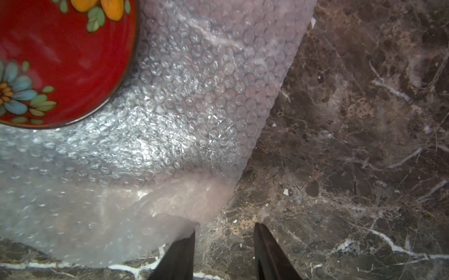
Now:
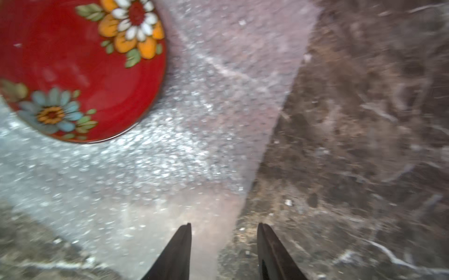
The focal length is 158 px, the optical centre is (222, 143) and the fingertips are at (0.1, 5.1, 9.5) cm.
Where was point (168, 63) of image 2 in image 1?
[141, 26]
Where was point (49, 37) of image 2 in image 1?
out of view
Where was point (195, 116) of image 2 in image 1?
[178, 94]
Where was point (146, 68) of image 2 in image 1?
[113, 32]
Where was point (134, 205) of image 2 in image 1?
[112, 198]
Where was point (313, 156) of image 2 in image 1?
[314, 140]
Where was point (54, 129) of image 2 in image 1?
[3, 112]
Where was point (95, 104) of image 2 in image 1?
[51, 80]
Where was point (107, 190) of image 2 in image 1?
[79, 183]
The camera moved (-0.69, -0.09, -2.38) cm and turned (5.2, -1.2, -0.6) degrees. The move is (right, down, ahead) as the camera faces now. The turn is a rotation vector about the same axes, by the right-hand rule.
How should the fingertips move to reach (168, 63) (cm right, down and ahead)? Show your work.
Same point in image 1: (141, 26)
Lens distortion: small
Without the rotation = (141, 26) rotated by (-5.2, 1.2, 0.6) degrees = (151, 47)
Shift in x = 151 − 168 = -17 px
Pixels from centre = 151 − 222 = -71 px
Depth = (focal length × move right − pixels from centre × move ahead) / shift = (158 × (-0.69) − (-71) × (-2.38)) / (-17) = (-109.02 − 168.98) / (-17) = -278 / (-17) = 16.4 cm
Right of the camera ≈ -5.6 cm
Down from the camera ≈ -7.8 cm
From the fingertips = (right, down, depth) − fingertips = (-5.6, -7.8, 16.4) − (0.1, 5.1, 9.5) = (-5.7, -12.9, 6.9) cm
Between the fingers? no
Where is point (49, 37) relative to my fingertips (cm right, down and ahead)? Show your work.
Same point in image 1: out of view, so can't triangulate
Depth ≈ 15.3 cm
Right of the camera ≈ -16.7 cm
Down from the camera ≈ -9.7 cm
From the fingertips = (right, down, depth) − fingertips = (-16.7, -9.7, 15.3) − (0.1, 5.1, 9.5) = (-16.8, -14.8, 5.8) cm
Between the fingers? no
